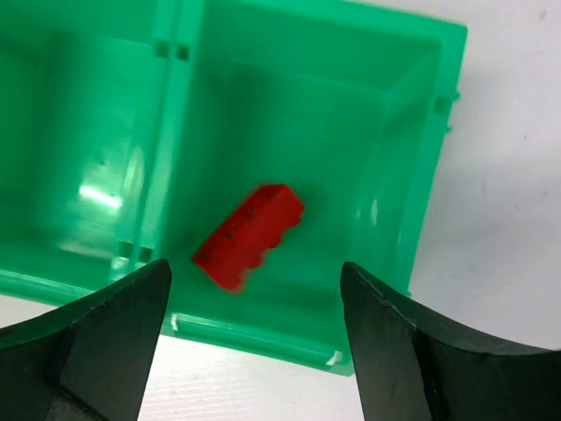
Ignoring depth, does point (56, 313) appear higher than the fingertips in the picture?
No.
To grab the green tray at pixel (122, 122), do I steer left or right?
I'm going with left.
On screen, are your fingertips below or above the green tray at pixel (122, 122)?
The fingertips appear below the green tray at pixel (122, 122) in the picture.
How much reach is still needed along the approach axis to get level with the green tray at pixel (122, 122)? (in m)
Close to 0.118 m.
